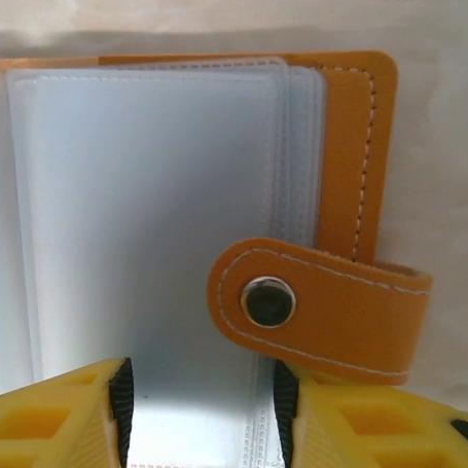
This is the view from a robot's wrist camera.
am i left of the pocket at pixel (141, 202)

No.

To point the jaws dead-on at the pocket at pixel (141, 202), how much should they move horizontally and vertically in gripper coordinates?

1.3 centimeters to the left, 4.0 centimeters up.

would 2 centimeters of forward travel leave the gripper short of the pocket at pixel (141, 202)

No.

